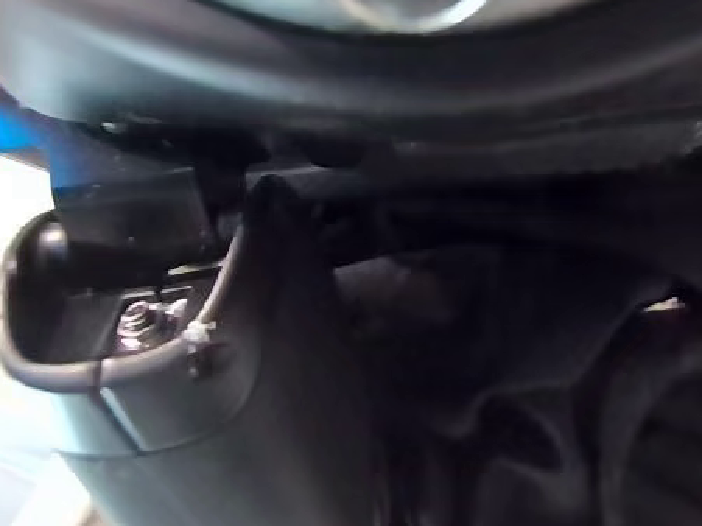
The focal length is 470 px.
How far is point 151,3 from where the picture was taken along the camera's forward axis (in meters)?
0.048

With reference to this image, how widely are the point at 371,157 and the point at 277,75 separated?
0.028 meters

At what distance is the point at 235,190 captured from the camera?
7.1 centimetres

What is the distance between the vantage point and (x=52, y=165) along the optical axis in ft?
0.209

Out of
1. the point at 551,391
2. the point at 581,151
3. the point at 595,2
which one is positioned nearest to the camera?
the point at 595,2

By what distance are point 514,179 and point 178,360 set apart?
0.069 meters

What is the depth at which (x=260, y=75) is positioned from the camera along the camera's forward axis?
51mm

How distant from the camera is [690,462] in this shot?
0.354 feet

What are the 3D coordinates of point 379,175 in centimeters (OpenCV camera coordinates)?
(0.5, -1.6, 8.3)

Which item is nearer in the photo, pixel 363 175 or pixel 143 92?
pixel 143 92

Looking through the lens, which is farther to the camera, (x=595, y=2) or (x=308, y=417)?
(x=308, y=417)

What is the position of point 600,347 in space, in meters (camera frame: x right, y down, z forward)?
(0.051, 0.017, 0.095)

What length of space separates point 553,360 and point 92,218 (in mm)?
86

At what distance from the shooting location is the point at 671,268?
9.1cm

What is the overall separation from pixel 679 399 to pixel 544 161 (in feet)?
0.247

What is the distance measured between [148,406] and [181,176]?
0.029 meters

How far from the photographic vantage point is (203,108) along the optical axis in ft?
0.186

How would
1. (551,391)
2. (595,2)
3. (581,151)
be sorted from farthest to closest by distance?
(551,391), (581,151), (595,2)

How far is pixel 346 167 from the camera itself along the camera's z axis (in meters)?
0.078

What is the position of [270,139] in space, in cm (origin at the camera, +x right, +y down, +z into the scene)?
(-1.1, -1.7, 6.7)

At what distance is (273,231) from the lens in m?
0.071

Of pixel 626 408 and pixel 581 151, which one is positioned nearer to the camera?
pixel 581 151
